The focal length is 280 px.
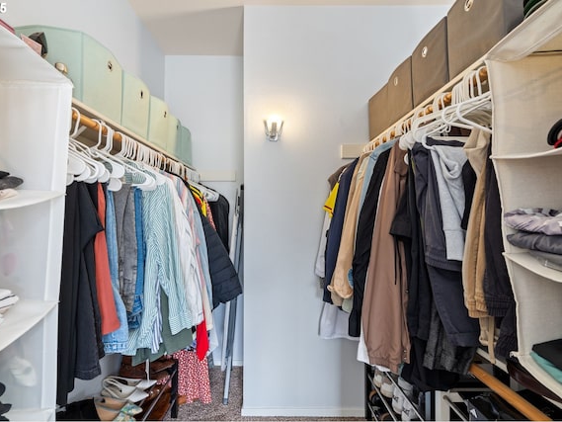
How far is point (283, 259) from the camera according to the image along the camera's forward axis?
1.91 metres

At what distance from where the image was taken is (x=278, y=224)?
191 cm

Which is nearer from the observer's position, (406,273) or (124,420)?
(406,273)

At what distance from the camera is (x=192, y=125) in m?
2.47

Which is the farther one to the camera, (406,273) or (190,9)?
(190,9)

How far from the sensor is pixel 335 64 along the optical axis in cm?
194

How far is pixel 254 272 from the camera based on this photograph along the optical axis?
1901mm

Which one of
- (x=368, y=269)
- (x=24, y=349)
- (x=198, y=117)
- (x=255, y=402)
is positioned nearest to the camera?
(x=24, y=349)

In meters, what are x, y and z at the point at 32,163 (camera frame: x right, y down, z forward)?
(-0.60, -0.11, 0.68)

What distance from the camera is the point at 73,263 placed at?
782 millimetres

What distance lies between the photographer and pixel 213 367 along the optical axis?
2390 mm

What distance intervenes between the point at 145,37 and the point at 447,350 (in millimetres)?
2575

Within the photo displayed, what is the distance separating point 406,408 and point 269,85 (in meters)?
1.97

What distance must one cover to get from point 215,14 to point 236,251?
1679mm

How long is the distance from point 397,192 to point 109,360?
1893 mm

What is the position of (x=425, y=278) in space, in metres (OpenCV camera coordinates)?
(0.44, 0.21, 0.88)

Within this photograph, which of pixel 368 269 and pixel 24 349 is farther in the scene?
pixel 368 269

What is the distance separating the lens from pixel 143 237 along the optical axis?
1.06 m

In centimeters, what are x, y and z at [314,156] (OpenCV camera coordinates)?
(23, -37, 192)

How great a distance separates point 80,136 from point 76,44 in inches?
14.8

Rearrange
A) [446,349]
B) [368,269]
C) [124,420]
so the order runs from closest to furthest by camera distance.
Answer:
[446,349] → [368,269] → [124,420]

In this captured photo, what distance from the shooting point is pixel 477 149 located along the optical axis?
2.43ft

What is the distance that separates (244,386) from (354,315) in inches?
44.4
